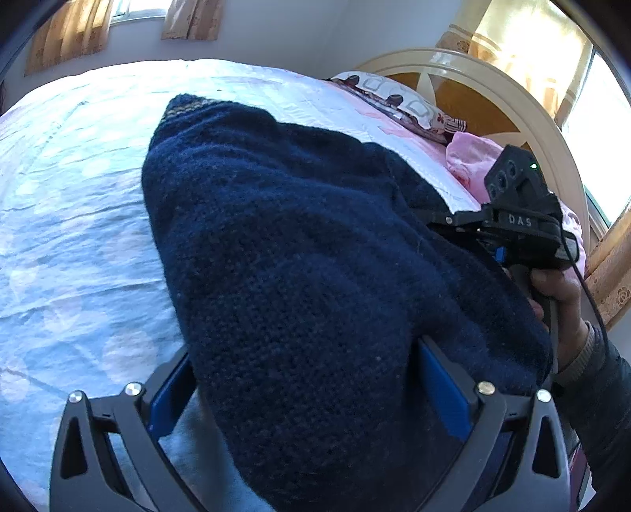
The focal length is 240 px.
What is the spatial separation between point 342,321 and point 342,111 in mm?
602

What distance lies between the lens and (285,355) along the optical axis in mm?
62

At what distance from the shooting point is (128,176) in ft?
0.499

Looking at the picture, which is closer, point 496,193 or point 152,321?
point 152,321

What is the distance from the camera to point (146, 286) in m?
0.114

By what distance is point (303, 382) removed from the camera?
6.0 cm

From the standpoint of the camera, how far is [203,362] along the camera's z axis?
0.063 m

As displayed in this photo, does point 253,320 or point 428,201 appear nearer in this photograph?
point 253,320

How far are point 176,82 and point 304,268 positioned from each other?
55.4 centimetres

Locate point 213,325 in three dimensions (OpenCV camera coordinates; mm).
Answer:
(-27, 16, 65)

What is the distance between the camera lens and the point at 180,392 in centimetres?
7.4

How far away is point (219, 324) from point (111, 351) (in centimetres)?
7.9

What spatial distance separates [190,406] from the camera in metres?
0.088

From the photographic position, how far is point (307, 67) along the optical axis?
1.523 m

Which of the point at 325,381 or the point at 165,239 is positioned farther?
the point at 165,239

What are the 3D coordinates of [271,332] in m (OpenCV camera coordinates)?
(-0.010, 0.017, 0.064)

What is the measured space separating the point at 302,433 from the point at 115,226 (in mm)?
165
